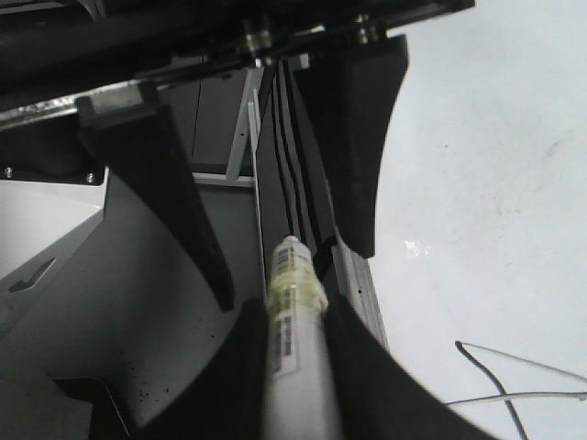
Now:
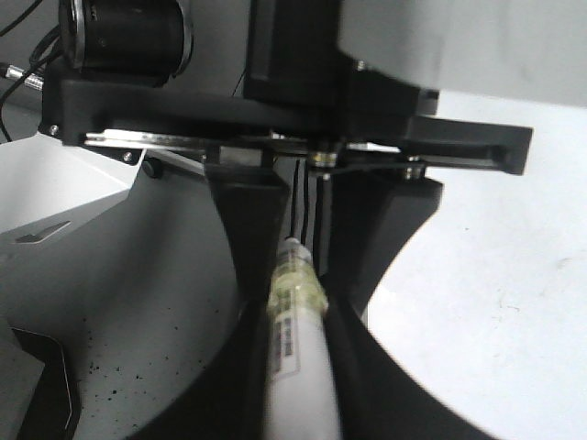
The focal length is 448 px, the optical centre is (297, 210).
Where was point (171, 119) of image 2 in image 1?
moved
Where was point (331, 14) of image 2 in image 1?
moved
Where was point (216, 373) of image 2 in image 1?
on the gripper
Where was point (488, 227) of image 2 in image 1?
[468, 138]
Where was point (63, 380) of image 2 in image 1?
[117, 415]
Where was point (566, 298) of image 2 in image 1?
[565, 185]
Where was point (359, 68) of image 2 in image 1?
out of view
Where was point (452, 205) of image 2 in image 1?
[427, 128]
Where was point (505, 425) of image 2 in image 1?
[534, 332]
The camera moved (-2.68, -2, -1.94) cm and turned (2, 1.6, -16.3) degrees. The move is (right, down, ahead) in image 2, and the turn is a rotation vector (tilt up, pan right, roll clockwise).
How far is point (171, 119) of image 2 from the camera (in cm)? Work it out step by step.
Match in image 1: it moved, so can't triangulate
Depth ≈ 12.8 cm
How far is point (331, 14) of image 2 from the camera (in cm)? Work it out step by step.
Match in image 1: it moved, so can't triangulate
Depth ≈ 12.6 cm
